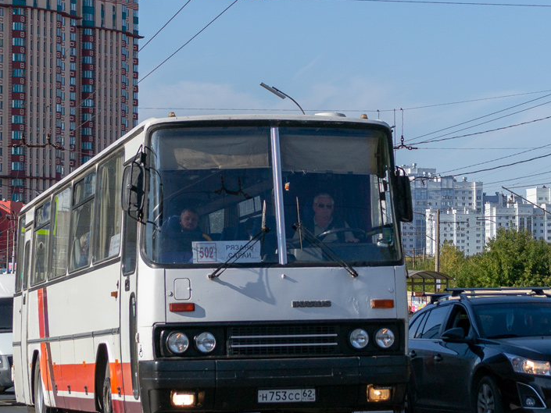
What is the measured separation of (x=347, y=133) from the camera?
10.8 metres

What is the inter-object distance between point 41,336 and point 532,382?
682 centimetres

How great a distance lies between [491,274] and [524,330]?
67.2 metres

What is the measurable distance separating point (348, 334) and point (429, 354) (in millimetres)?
3809

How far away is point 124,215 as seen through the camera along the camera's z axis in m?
10.9

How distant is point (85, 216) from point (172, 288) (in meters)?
3.25

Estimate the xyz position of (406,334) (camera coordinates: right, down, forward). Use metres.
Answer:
(1.18, 1.15, 10.54)

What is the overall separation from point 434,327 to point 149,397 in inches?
207

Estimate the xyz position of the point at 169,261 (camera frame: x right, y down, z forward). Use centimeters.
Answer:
(-91, 47, 1004)

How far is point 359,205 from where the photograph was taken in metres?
10.5

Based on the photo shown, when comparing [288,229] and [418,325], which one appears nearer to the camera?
[288,229]

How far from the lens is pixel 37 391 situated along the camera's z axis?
16049 mm

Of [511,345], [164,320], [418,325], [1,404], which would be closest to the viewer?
[164,320]

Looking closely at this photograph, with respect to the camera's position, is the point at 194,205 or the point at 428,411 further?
the point at 428,411

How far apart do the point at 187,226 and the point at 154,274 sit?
527 mm

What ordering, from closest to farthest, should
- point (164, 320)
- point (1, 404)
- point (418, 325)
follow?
point (164, 320)
point (418, 325)
point (1, 404)

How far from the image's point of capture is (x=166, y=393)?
9.91m

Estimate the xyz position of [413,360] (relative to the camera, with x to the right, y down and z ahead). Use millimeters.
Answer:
(1699, 1891, 14387)

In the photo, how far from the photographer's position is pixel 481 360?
40.9ft

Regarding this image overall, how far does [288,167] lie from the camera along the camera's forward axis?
10.5 m

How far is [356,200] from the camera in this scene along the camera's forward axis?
34.3ft

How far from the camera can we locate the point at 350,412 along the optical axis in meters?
11.6

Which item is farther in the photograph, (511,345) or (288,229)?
(511,345)
